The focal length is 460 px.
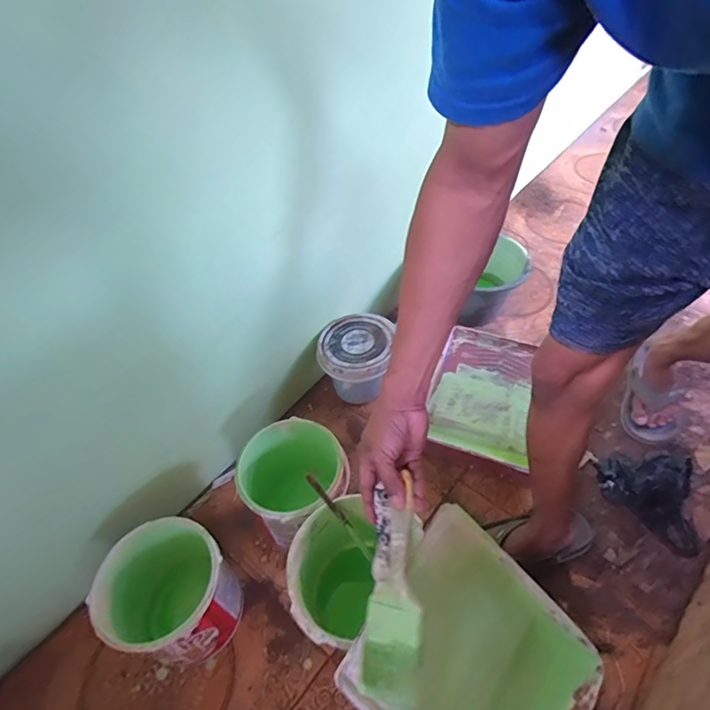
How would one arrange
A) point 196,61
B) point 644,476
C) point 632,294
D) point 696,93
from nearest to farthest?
point 696,93 < point 632,294 < point 196,61 < point 644,476

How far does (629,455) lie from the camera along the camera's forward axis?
0.990 meters

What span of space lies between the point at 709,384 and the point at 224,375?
110.4cm

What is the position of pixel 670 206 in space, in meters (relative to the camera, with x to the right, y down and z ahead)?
(0.292, -0.137, 0.428)

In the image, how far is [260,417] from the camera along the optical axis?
3.435 feet

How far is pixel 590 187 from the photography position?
5.129 ft

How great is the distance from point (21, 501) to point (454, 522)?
0.630m

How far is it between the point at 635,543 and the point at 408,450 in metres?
0.630

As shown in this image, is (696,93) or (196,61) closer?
(696,93)

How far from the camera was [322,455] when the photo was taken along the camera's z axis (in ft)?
3.059

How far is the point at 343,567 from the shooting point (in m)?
0.895

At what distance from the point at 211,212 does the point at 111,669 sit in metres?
0.782

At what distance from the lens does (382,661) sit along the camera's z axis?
442 millimetres

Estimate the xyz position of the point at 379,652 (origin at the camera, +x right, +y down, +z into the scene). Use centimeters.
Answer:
(2.3, 28.6, 44.5)

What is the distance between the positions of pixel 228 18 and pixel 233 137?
5.53 inches

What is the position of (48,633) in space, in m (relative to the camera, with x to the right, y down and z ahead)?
(-0.548, 0.500, 0.829)

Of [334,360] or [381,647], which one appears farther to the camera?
[334,360]

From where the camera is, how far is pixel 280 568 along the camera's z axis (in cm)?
87.3

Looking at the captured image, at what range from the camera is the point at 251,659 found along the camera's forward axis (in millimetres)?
786

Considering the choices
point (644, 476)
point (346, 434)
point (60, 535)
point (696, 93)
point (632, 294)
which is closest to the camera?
point (696, 93)

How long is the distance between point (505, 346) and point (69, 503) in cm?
95.6

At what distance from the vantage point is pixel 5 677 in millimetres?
791

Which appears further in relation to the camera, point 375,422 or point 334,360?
point 334,360
